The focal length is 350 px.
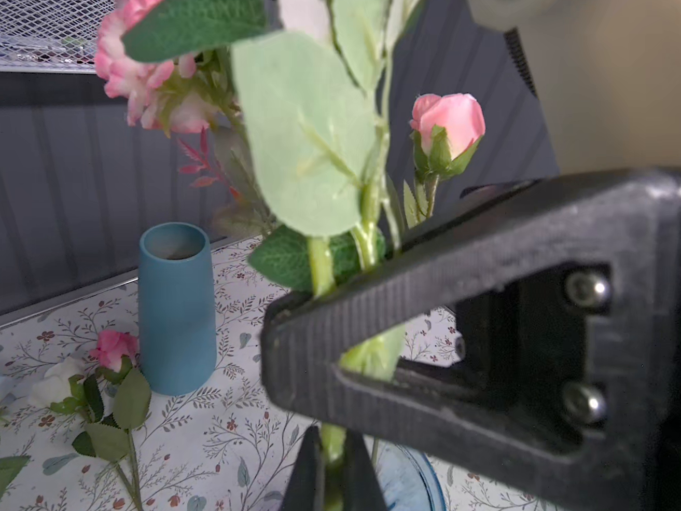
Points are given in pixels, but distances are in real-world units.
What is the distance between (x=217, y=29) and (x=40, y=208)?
556 millimetres

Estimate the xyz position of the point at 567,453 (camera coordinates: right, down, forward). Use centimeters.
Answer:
(4.5, 3.6, 7.1)

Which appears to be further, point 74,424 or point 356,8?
point 74,424

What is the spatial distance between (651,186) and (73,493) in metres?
0.523

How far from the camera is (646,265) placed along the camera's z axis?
0.063m

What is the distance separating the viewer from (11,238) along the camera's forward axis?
46.8 cm

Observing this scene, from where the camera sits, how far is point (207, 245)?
0.383 metres

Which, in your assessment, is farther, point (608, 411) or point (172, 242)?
point (172, 242)

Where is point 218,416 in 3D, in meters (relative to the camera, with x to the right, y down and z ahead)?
(-0.166, 0.201, 0.470)

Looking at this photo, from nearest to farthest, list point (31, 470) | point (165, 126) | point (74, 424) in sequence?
point (165, 126)
point (31, 470)
point (74, 424)

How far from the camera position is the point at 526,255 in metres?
0.065

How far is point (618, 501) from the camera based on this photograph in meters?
0.071

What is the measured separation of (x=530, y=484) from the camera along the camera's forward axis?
72 millimetres

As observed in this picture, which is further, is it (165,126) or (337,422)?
(165,126)

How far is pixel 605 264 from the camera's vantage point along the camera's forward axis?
0.066 m

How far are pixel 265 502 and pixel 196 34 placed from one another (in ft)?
1.524

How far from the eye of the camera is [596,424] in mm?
71

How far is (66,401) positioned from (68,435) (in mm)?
40

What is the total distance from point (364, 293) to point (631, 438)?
0.057 meters

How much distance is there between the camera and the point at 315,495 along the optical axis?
0.071 metres

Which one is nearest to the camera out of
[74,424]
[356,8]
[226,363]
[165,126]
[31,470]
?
[356,8]

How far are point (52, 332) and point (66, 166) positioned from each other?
22.3cm

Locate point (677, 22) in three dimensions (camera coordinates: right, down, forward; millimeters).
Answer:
(67, -44, 70)
